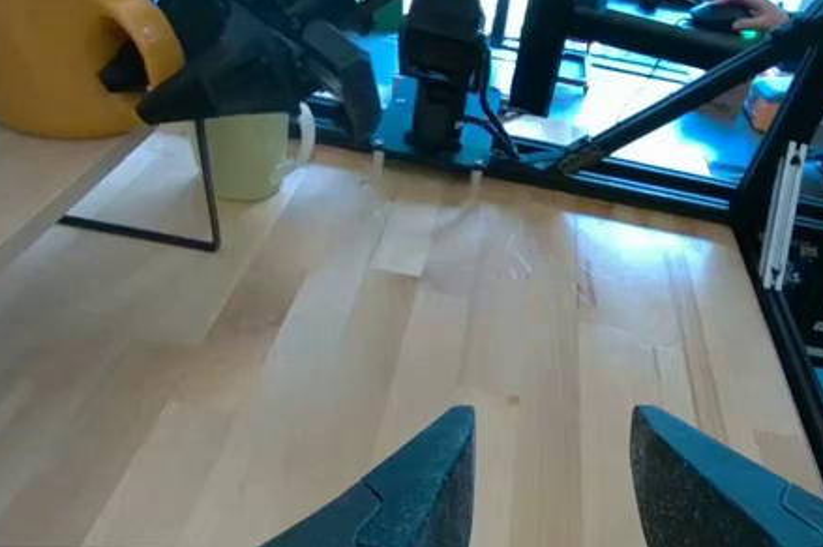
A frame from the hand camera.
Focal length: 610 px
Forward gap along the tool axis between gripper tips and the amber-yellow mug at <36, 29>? 9.2 in.
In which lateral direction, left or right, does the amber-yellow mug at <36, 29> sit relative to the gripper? Left.
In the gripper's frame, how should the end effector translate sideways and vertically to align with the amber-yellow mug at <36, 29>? Left 9.4 in / up 3.6 in.
